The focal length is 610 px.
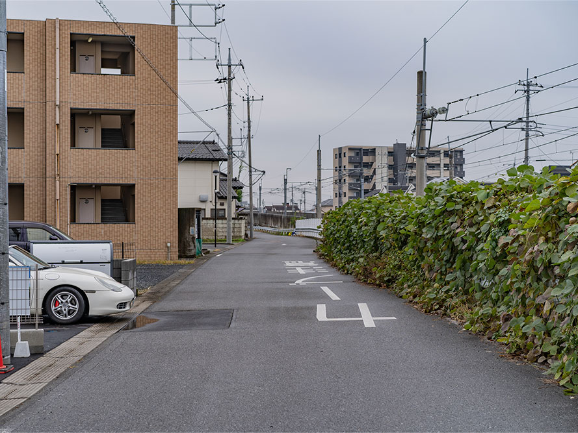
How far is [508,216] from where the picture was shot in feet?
25.5

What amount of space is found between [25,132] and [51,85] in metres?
2.01

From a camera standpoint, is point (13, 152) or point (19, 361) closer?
point (19, 361)

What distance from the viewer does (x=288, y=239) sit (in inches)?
1987

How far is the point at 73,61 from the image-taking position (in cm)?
2342

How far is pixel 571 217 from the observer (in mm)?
5730

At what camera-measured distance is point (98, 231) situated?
73.5 ft

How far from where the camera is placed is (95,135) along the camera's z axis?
77.5ft

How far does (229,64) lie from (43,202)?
77.3ft

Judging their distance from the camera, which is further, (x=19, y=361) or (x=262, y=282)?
(x=262, y=282)

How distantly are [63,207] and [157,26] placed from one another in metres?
7.56

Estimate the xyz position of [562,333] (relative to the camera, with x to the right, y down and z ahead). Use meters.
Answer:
(2.51, 1.08, 5.69)

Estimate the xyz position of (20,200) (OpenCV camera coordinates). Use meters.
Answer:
(-10.36, -0.60, 23.51)

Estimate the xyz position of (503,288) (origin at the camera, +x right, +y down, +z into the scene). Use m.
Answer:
(2.63, 0.89, 7.59)

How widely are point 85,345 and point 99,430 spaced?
3.66 meters

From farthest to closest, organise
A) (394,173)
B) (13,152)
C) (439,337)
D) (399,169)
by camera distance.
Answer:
1. (399,169)
2. (394,173)
3. (13,152)
4. (439,337)

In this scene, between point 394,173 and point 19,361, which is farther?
point 394,173

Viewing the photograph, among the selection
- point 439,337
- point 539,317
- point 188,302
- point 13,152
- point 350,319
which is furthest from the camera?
point 13,152

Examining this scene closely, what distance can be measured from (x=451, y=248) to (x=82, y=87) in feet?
54.1

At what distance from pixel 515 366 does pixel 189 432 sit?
12.3 feet

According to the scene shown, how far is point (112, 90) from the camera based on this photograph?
22468 mm

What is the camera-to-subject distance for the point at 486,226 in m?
8.39

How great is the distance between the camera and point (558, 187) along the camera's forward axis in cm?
602
